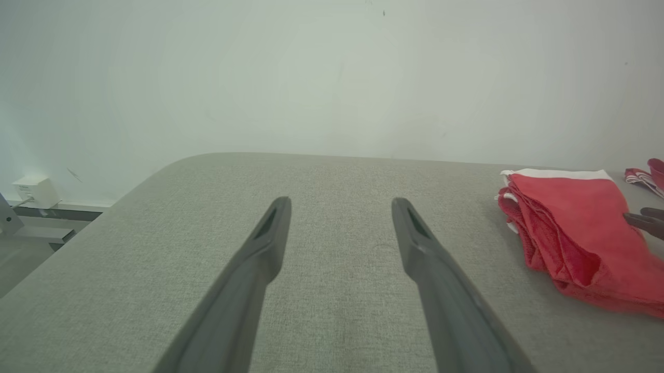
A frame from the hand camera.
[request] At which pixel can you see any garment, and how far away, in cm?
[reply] (570, 228), 21.7 cm
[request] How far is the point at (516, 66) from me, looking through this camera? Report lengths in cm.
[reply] 54.0
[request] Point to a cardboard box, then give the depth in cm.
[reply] Not in frame.
